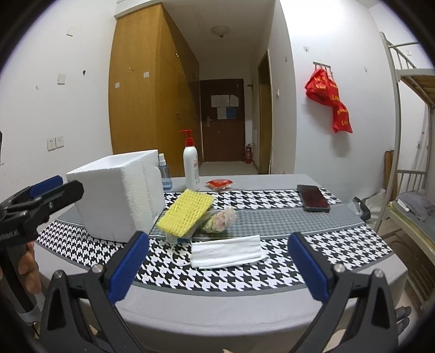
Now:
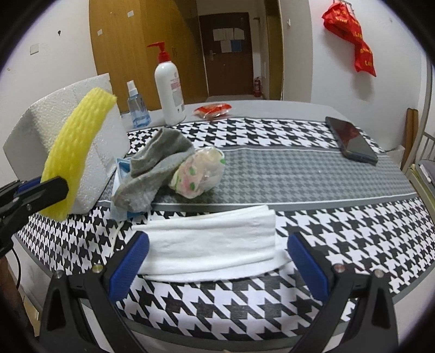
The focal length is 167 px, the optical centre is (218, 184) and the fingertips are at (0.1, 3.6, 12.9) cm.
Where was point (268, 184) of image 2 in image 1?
[256, 228]
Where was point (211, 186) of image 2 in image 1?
[228, 228]
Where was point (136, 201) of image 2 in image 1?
[186, 234]
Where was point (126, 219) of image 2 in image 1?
[177, 244]
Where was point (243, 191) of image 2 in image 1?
[243, 232]
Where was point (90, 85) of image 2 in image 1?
[149, 159]
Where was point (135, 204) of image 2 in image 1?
[185, 235]
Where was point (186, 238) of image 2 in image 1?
[221, 247]
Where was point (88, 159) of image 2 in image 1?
[146, 209]
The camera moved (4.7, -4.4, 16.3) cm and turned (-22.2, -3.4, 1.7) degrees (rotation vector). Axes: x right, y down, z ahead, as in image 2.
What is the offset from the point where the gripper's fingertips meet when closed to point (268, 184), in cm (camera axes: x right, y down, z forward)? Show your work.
Same point in image 1: (256, 228)
Lens distortion: too large to triangulate
Depth by eye ≈ 18.5 cm
Right of the camera ≈ 5.8 cm
Down from the camera ≈ 0.0 cm
Offset = (right, down, depth) − fingertips = (5.8, 0.0, 18.5) − (0.1, 3.6, 12.9) = (5.7, -3.6, 5.6) cm
Would the fingertips close on that exact spot? no
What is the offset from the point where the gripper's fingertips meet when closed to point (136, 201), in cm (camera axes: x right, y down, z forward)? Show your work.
Same point in image 1: (186, 234)
Lens distortion: too large to triangulate
Depth by eye ≈ 15.0 cm
Right of the camera ≈ -8.1 cm
Down from the camera ≈ 1.7 cm
Offset = (right, down, depth) − fingertips = (-8.1, 1.7, 15.0) − (0.1, 3.6, 12.9) = (-8.2, -1.9, 2.1) cm
Would the fingertips close on that exact spot? no
